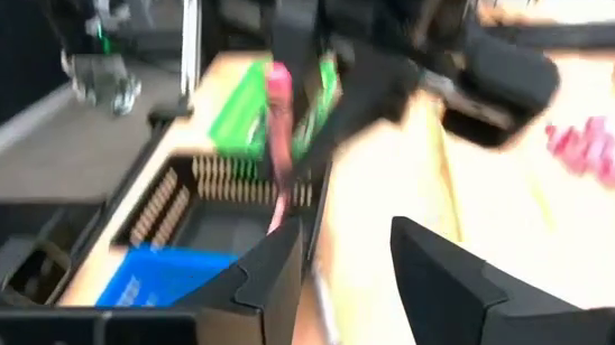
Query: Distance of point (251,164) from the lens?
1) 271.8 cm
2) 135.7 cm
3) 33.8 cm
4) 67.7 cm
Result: 3)
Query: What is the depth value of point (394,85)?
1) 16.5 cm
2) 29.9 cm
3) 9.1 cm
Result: 1)
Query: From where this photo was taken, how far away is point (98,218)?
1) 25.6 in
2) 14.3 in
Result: 2)
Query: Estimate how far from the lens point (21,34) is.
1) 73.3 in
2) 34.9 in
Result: 1)
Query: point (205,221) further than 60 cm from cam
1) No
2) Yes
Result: 1)
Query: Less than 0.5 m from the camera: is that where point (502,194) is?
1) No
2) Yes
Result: 2)
